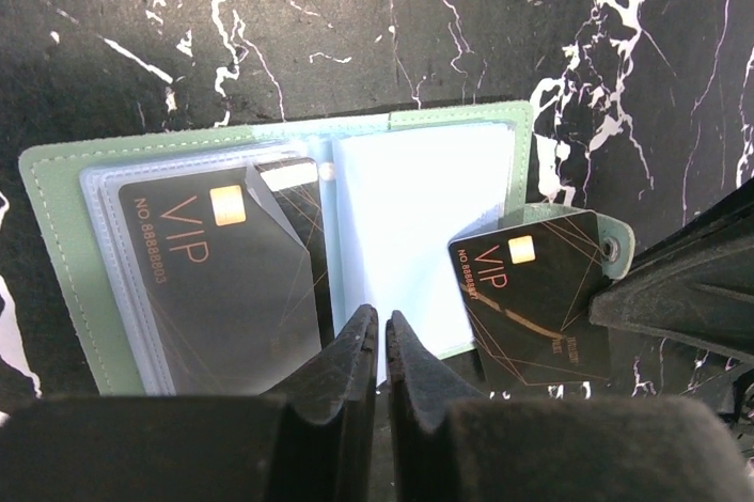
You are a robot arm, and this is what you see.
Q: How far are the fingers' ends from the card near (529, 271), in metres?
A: 0.065
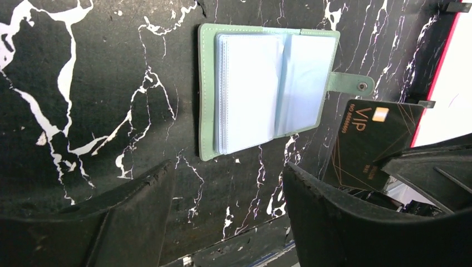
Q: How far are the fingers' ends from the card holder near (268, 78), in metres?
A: 0.090
